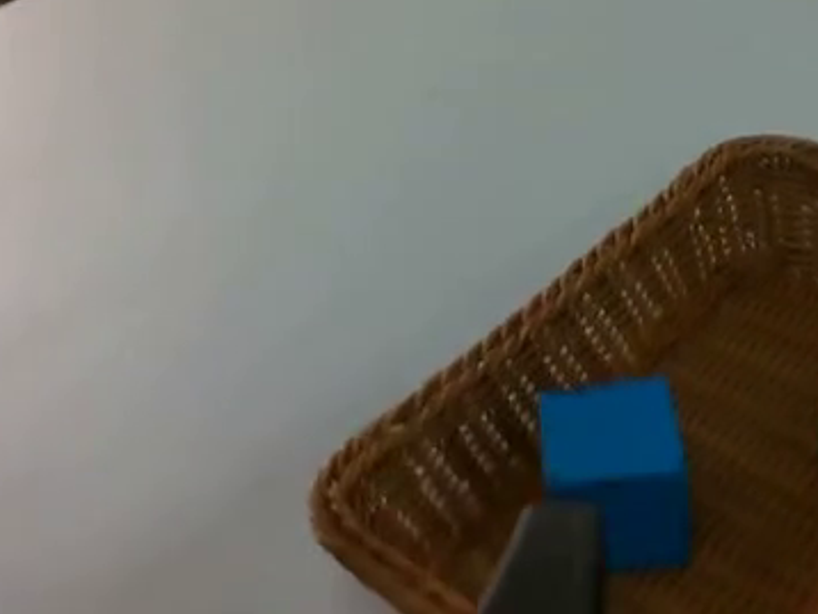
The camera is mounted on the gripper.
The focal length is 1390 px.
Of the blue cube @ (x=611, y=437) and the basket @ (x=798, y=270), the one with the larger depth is the basket.
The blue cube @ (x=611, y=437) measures 4.9 centimetres across.
